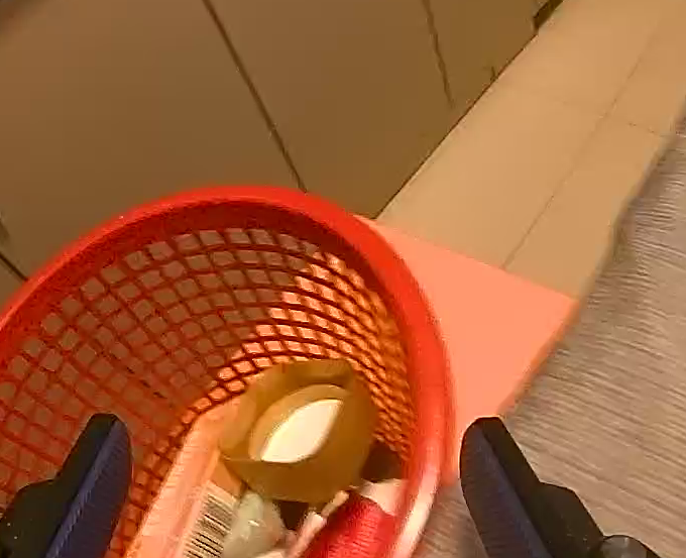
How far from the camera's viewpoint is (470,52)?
3.835 ft

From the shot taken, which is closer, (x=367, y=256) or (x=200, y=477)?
(x=367, y=256)

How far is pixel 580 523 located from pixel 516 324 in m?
0.284

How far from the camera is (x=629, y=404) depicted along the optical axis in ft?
0.508

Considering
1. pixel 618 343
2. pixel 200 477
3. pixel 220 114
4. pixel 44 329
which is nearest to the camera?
pixel 618 343

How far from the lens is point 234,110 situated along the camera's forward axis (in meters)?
0.796

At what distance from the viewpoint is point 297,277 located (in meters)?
0.258

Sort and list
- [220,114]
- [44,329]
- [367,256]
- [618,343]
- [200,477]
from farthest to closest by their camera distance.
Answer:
[220,114] > [200,477] > [44,329] > [367,256] > [618,343]

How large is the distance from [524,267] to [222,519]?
2.806ft

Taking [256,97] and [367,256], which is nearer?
[367,256]

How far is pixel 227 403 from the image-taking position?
318 mm

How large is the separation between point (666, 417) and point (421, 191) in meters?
1.051

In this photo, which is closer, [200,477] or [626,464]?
[626,464]

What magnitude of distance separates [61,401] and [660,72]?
1337 millimetres

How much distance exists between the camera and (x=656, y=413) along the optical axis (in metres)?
0.151

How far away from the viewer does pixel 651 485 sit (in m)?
0.141

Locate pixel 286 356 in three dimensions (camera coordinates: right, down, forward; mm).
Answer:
(-29, 39, 310)

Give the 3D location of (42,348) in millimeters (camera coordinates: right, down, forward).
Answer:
(-135, 32, 256)

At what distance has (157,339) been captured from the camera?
29.2 cm

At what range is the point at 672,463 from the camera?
5.61 inches

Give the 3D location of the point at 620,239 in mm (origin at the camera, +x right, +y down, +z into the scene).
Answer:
(90, -12, 185)

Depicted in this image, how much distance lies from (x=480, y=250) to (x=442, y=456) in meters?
0.950

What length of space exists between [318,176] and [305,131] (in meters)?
0.090
